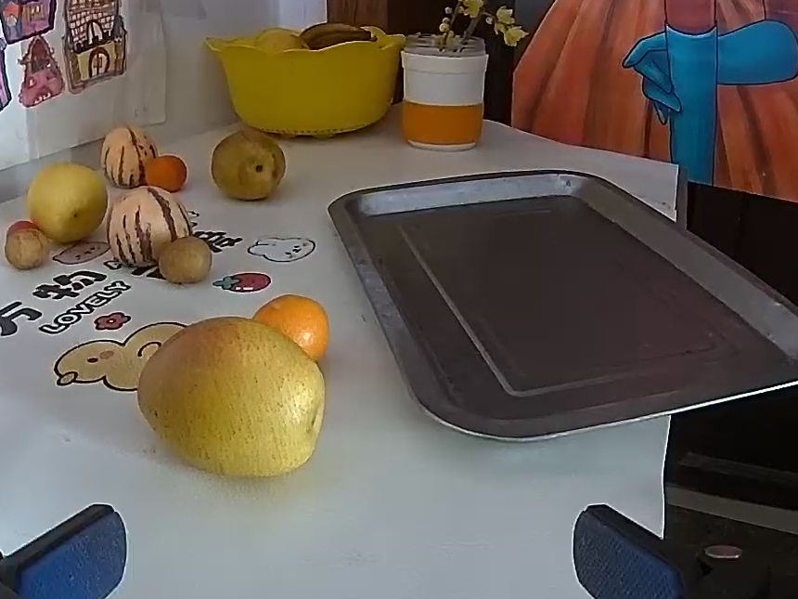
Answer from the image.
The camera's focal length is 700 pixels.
Input: Imagine wiping the image blank with a sideways stroke beginning at the right border. Does the metal tray seen at <539, 305> vanish ahead of the centre point?
Output: Yes
Input: Would a small pan to the left move the striped melon seen at <148, 216> closer to the edge of the picture?
Output: No
Input: Drag the striped melon seen at <148, 216> horizontally toward the nearest side edge of the frame. Which of its sides is at the back, left or right?
Output: Right
